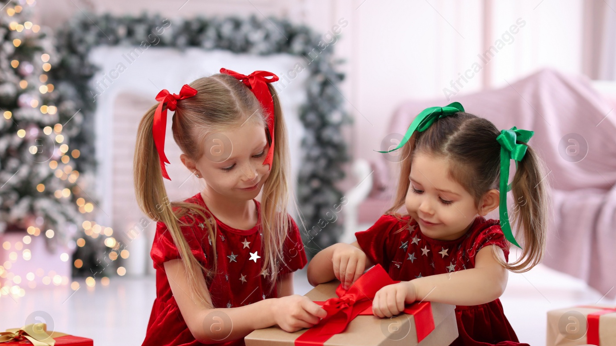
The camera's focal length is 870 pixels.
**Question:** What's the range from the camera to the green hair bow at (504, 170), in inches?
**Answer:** 52.6 inches

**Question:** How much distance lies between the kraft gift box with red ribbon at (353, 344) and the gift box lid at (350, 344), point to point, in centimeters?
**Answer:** 0.5 centimeters

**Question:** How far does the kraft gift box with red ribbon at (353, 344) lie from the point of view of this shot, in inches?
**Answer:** 47.3 inches

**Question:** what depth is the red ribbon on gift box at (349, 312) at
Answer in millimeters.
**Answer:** 1287 millimeters

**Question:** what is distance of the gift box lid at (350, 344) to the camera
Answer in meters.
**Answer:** 1.203 meters

